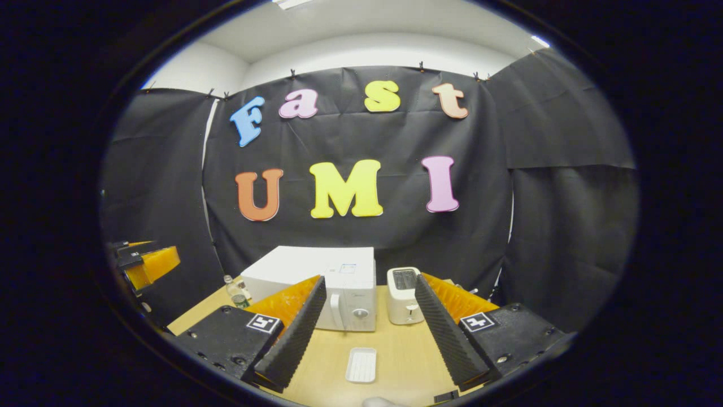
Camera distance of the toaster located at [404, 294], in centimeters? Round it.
Roughly 48 cm.
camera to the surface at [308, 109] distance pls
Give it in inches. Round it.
Roughly 32 in.
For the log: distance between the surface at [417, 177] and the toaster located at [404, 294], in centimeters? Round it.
Roughly 61 cm.
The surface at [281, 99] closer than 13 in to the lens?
No.
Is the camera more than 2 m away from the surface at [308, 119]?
No.
